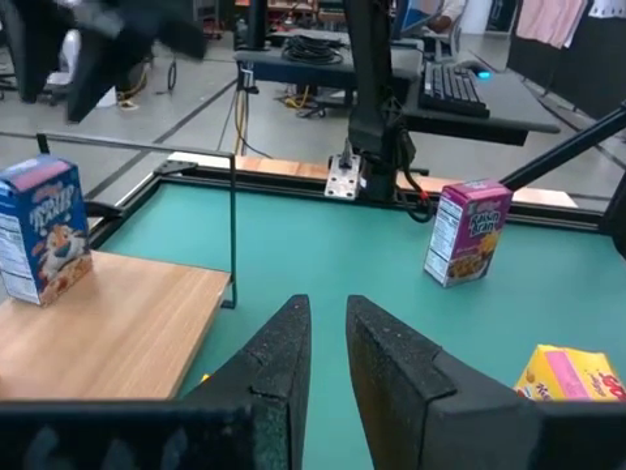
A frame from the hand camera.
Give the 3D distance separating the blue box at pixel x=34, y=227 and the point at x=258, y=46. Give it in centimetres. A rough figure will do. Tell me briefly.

Straight-line distance, the blue box at pixel x=34, y=227 to the point at x=258, y=46: 89 cm.

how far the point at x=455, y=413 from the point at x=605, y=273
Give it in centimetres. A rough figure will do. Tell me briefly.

Measured point to point, the point at x=455, y=413 and the point at x=605, y=273 are 65 cm apart.

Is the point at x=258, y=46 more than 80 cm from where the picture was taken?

yes

